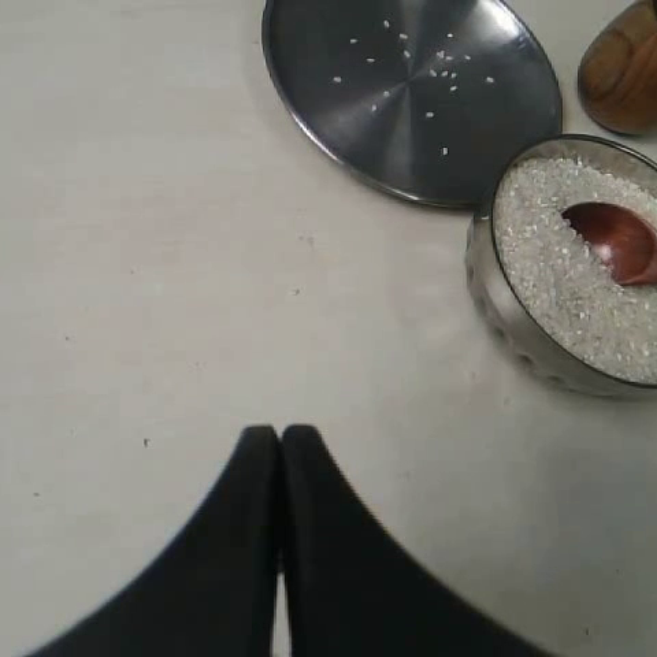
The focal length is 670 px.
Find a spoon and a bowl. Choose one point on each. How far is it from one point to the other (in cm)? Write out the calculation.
Spoon: at (627, 245), depth ≈ 35.0 cm
Bowl: at (539, 352), depth ≈ 31.8 cm
Gap across the image ≈ 7.8 cm
Depth gap = 35.0 - 31.8 = 3.2 cm
Total distance = √(gap across the image² + depth gap²) = √(7.8² + 3.2²) = 8.4 cm
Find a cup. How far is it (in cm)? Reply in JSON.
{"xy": [646, 69], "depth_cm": 40.9}
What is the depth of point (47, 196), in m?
0.342
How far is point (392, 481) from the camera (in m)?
0.326
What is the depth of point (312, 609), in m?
0.066
